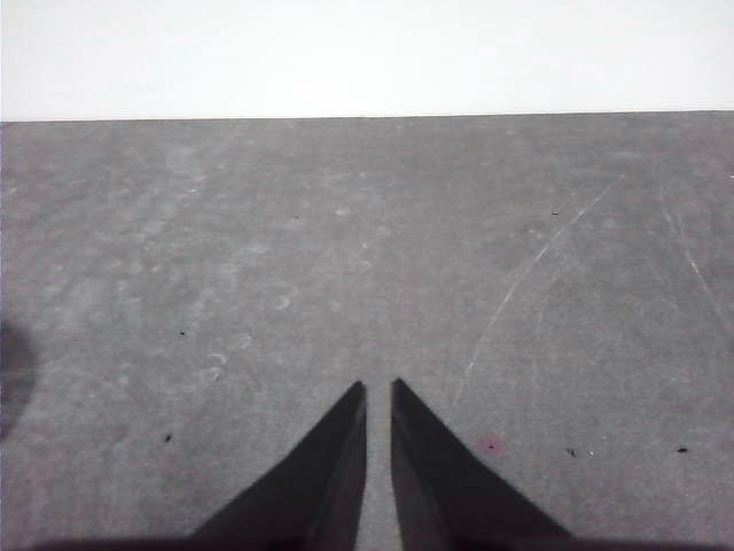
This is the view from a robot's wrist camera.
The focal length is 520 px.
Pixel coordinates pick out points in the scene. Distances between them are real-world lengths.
The distance separating the spot at (x=617, y=304) and the spot at (x=677, y=427) is roughly 10.3cm.
From the lens, the spot at (x=30, y=270) is about 39.1cm away.
Along the camera's viewing axis, the spot at (x=677, y=427) is 26.0cm out.
The depth of the spot at (x=172, y=442) is 25.8cm.
Comparing the spot at (x=521, y=257) with the spot at (x=563, y=470), the object at greater depth is the spot at (x=521, y=257).
